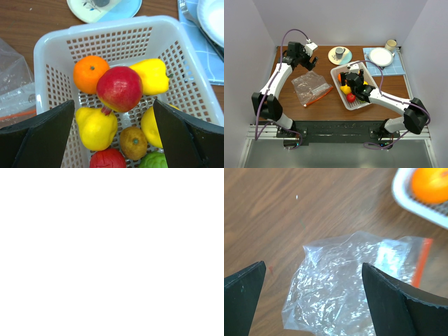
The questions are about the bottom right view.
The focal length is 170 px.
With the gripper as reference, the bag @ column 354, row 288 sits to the right.
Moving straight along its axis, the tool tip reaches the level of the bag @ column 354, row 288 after 7 cm.
